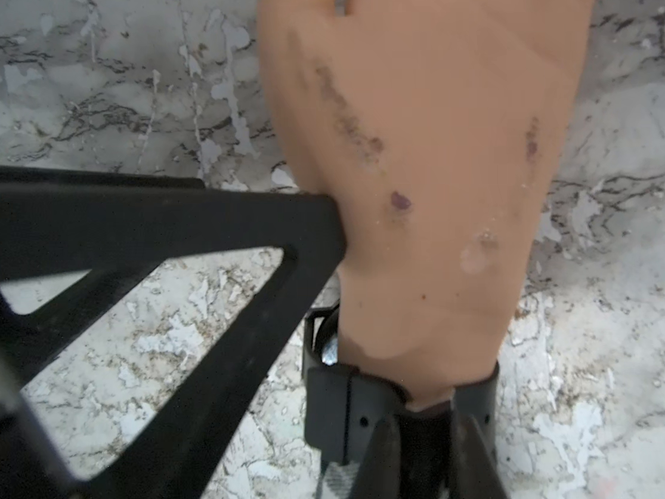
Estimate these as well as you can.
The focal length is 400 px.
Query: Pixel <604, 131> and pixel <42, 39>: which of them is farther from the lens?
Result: pixel <42, 39>
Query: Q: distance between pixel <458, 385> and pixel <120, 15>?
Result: approximately 0.167 m
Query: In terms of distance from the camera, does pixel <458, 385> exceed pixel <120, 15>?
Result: no
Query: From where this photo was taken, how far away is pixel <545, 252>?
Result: approximately 0.125 m
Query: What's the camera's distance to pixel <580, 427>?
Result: approximately 0.135 m
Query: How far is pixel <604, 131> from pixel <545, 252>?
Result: approximately 0.041 m
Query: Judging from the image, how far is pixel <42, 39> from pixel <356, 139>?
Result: approximately 0.148 m
